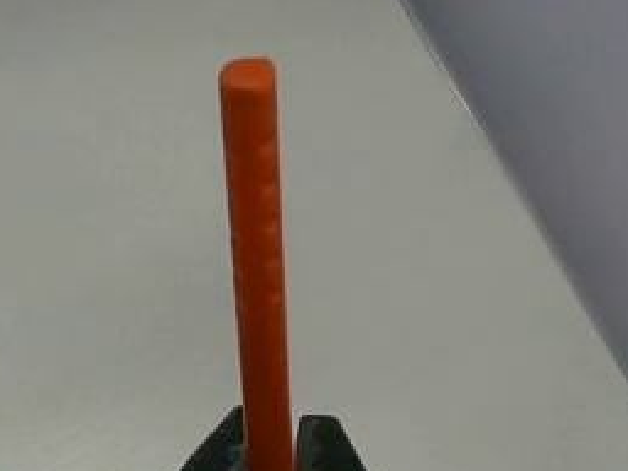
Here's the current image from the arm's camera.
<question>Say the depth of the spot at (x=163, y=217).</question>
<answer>Around 53.1 centimetres.</answer>
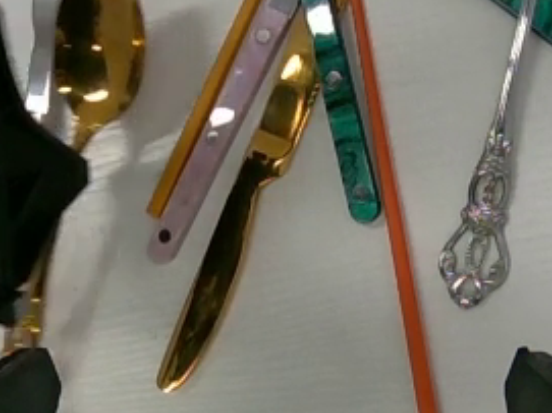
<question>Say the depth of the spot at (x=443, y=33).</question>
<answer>Around 31.2 centimetres.</answer>
